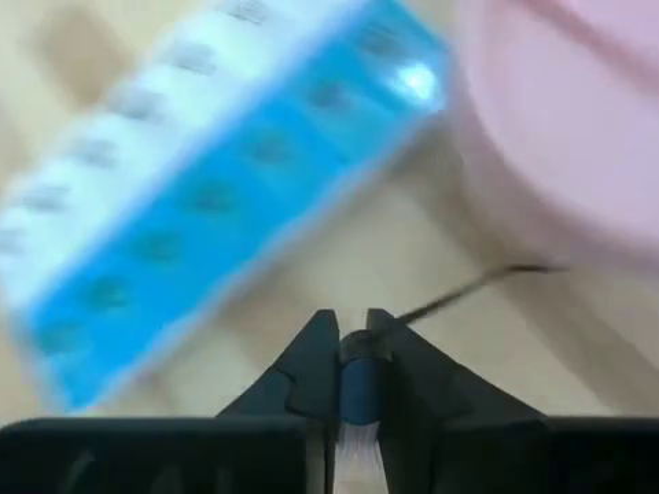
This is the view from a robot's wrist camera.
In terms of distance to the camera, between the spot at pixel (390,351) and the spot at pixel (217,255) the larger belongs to the spot at pixel (217,255).
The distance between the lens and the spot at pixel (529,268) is 16.5 centimeters.
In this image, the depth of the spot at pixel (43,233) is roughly 16.9 centimeters.
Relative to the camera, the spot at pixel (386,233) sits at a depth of 17.6 centimeters.
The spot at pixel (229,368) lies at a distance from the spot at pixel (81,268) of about 7.0 centimeters.
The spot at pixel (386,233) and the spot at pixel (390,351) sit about 9.8 centimeters from each other.
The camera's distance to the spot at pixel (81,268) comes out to 16.2 centimeters.
